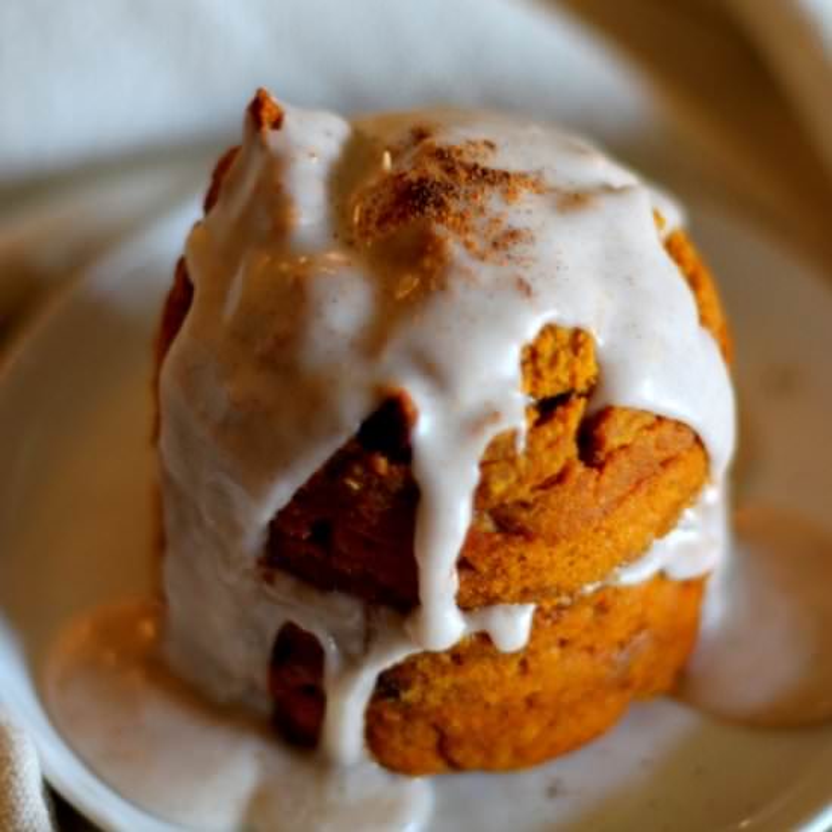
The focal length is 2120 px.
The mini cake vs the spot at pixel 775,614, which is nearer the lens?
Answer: the mini cake
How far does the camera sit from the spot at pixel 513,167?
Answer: 24cm
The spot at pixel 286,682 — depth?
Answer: 25cm
